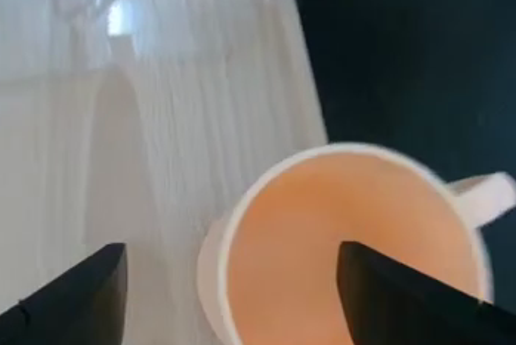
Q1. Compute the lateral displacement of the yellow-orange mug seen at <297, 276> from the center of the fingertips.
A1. Something like 42 mm to the right.

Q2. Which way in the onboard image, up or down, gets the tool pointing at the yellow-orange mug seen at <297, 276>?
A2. That's a move down.

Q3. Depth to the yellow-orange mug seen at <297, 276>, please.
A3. It's 235 mm away.

